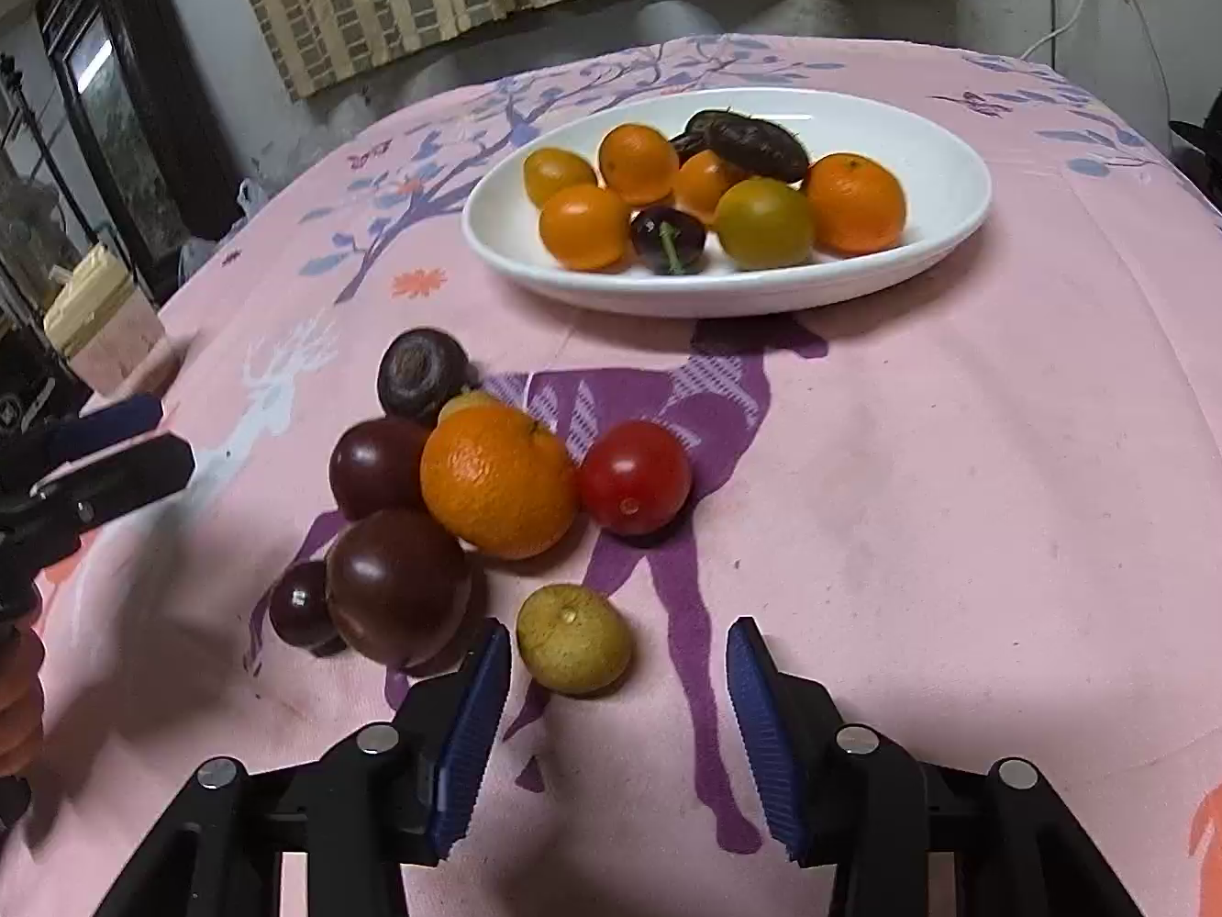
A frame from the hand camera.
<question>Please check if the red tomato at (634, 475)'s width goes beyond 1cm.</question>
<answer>Yes.</answer>
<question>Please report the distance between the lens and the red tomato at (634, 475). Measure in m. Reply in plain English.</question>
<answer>The red tomato at (634, 475) appears at a camera distance of 0.137m.</answer>
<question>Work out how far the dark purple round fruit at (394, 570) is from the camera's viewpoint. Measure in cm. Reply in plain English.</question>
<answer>Seen from the camera, the dark purple round fruit at (394, 570) lies at a depth of 12.5cm.</answer>
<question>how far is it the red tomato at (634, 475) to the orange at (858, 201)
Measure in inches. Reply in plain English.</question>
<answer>The red tomato at (634, 475) and the orange at (858, 201) are 5.6in apart.</answer>
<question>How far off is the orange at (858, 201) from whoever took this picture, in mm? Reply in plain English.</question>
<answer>The orange at (858, 201) is at a depth of 180mm.</answer>
